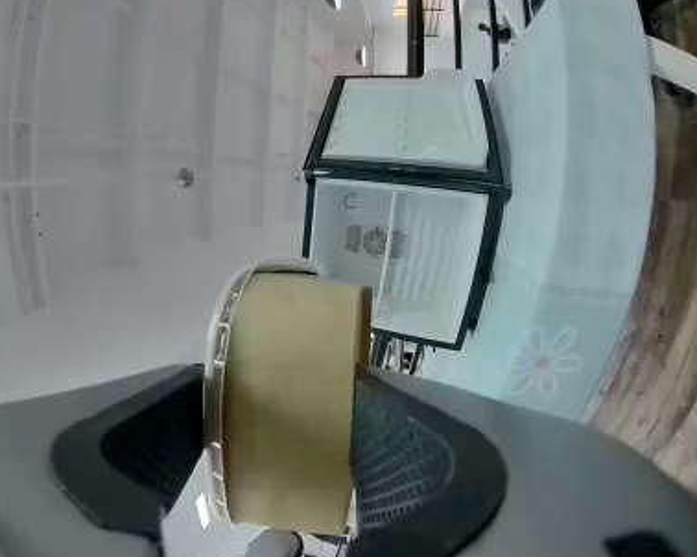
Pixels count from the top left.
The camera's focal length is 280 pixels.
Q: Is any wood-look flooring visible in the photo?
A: Yes, brown wood-look flooring shows along the right edge.
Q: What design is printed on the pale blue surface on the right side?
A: It has a simple outlined flower with a small reddish center.
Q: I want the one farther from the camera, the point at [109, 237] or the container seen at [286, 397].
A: point at [109, 237]
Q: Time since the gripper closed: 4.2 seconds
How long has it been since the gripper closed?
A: 4.2 seconds
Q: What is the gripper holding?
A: It is holding a yellowish-tan, rounded object with a pale rim along one side.
